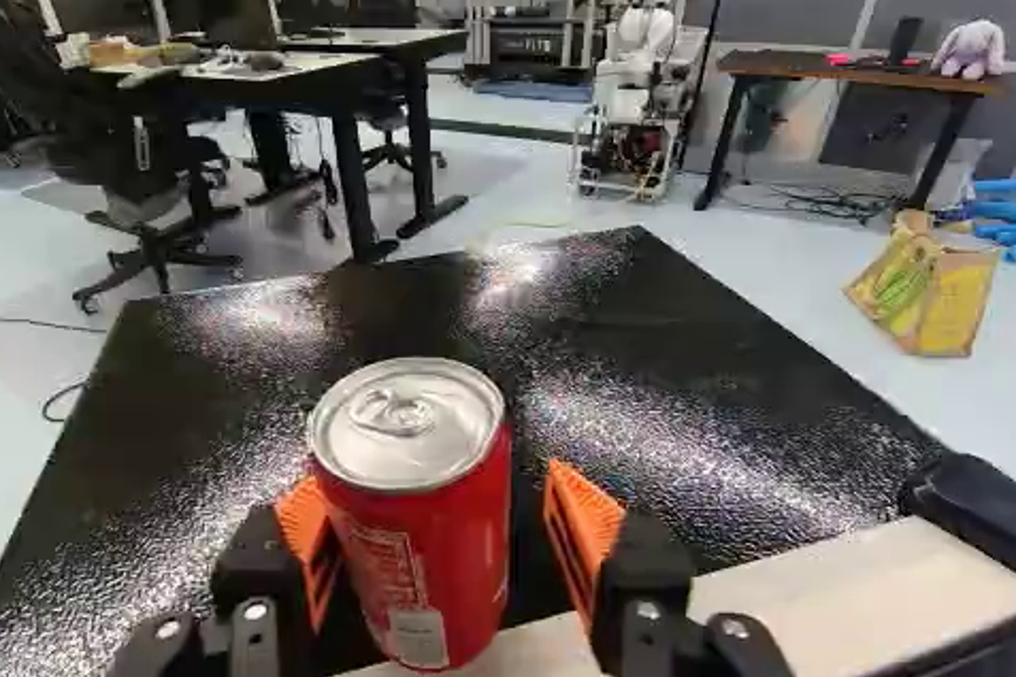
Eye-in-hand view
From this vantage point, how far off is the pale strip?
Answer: 196 mm
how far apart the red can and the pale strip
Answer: 165 mm
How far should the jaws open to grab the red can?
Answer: 53 mm
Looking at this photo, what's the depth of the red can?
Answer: 147 mm
